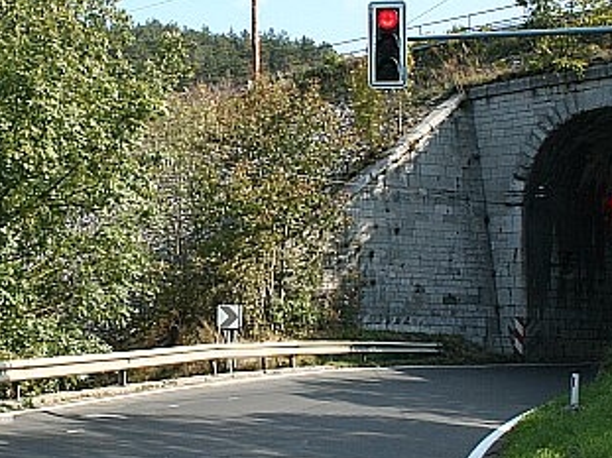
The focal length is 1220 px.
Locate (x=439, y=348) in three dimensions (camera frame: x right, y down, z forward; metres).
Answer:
(3.81, 3.41, 34.98)

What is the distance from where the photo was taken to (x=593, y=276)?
133 feet

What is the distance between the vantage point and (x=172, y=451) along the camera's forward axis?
13234 millimetres

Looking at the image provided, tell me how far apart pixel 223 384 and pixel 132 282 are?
8.65 ft

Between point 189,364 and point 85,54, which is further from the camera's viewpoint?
point 189,364

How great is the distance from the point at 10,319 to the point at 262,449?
8.72 meters

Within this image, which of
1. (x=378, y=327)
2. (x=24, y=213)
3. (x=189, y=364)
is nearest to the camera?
(x=24, y=213)

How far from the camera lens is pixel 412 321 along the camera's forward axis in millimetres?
36624

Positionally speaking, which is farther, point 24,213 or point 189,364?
point 189,364

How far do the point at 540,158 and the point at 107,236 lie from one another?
62.1 ft

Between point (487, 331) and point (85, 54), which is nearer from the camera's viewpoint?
point (85, 54)

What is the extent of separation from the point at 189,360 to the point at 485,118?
58.1 ft

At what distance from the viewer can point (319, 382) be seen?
24.4 m

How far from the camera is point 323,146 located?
3416 centimetres

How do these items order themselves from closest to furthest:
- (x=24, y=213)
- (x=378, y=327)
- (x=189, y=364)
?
(x=24, y=213)
(x=189, y=364)
(x=378, y=327)

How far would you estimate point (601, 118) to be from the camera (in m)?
37.8

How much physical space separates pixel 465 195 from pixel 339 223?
5.60m

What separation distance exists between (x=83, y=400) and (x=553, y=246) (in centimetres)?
2325

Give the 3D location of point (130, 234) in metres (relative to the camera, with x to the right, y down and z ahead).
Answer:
(-3.37, 0.11, 23.34)

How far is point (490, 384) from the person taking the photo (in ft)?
86.2

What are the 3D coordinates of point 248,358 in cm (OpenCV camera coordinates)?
(-131, 297, 2808)

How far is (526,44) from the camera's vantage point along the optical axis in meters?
42.6

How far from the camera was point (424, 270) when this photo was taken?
122 ft
